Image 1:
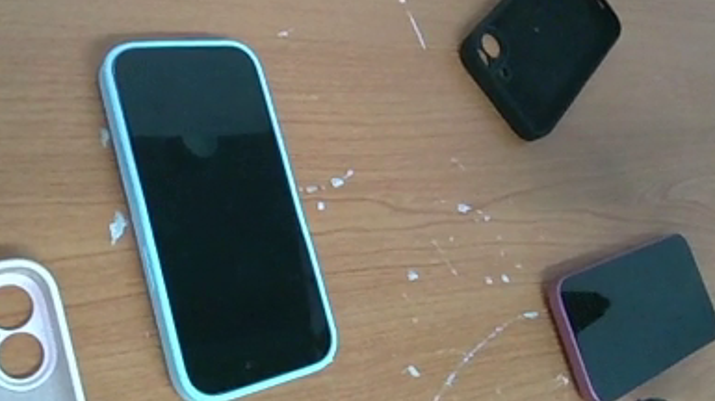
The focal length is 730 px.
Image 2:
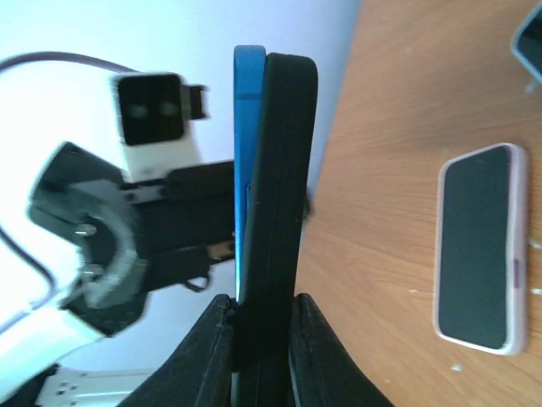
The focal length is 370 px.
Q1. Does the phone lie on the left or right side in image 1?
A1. Left.

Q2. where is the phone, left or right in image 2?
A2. Right.

